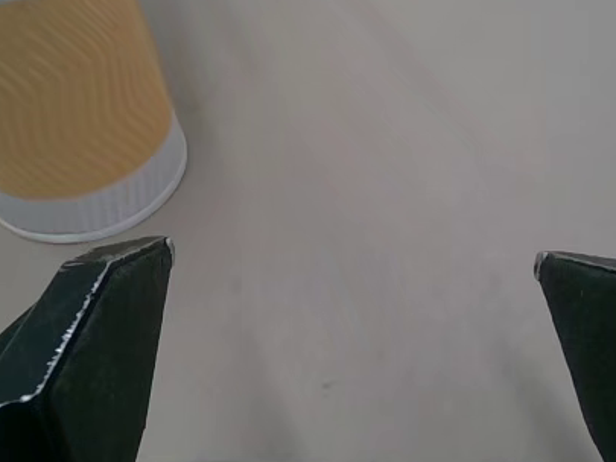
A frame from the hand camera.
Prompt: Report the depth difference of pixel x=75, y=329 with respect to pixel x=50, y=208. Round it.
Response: -13 cm

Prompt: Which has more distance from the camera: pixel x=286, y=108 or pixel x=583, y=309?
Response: Pixel x=286, y=108

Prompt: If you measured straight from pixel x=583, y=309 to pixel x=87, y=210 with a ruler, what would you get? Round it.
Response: 16 cm

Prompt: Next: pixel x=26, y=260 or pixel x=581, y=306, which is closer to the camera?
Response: Pixel x=581, y=306

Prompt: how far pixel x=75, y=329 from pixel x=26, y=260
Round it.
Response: 16 cm

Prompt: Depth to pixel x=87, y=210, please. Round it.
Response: 20 cm

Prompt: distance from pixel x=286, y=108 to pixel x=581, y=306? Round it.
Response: 18 cm

